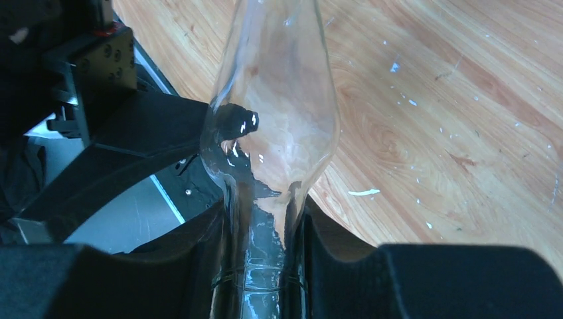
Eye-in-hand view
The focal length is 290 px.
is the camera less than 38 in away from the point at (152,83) yes
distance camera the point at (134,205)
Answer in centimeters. 49.9 cm
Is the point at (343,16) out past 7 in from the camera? yes
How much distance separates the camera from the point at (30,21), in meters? 0.096 m
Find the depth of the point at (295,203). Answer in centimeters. 9.9 cm
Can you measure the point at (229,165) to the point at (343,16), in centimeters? 28.3 cm
